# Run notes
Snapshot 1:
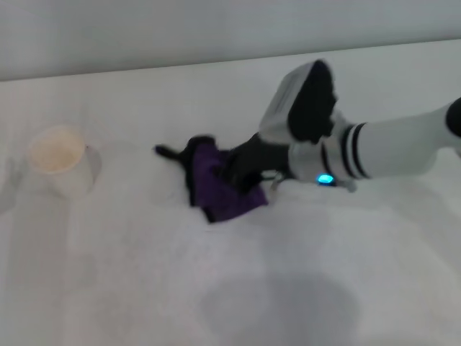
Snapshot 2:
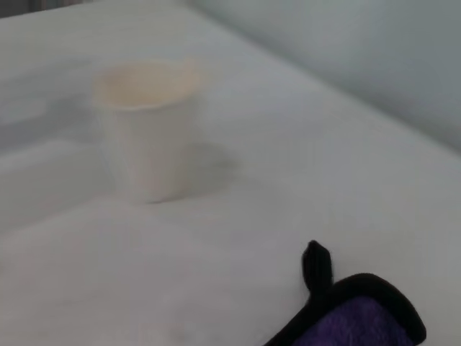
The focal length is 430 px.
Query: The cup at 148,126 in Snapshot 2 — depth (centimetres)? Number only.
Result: 25.5
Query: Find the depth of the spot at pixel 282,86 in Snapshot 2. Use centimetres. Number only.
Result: 44.1
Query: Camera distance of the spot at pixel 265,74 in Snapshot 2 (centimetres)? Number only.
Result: 46.1
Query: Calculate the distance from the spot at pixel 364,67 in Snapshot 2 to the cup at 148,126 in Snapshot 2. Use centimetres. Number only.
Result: 26.9
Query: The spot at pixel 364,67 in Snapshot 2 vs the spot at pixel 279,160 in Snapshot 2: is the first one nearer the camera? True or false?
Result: false
